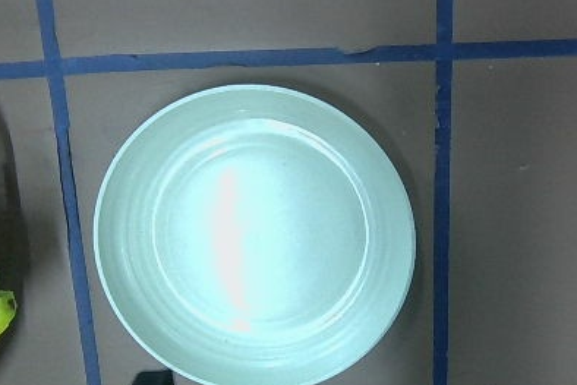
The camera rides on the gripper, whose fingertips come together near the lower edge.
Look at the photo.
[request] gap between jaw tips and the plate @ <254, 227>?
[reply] 28.6 centimetres.
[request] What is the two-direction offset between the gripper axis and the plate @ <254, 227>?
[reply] Left 6.8 centimetres and down 2.5 centimetres.
